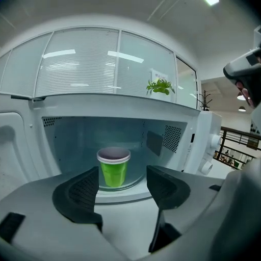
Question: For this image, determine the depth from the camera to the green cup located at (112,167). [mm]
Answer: 152 mm or so.

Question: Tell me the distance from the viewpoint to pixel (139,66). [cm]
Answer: 95.1 cm.

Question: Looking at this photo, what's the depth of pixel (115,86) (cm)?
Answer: 89.6 cm or so.

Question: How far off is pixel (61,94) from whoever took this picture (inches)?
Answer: 3.1 in.

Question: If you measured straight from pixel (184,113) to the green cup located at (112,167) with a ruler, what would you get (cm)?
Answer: Around 18.3 cm.

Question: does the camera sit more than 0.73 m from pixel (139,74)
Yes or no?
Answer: yes

